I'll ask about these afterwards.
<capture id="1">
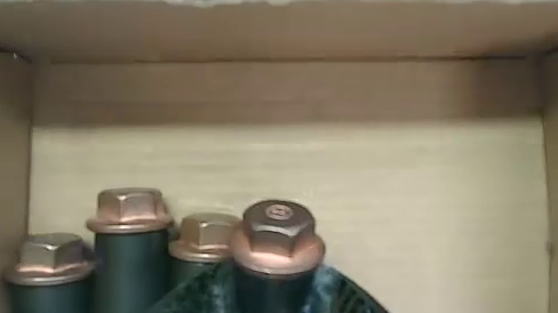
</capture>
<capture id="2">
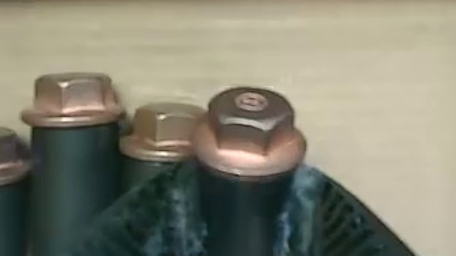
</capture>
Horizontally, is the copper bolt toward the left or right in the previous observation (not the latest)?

Left.

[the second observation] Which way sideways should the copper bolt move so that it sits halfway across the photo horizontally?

Right.

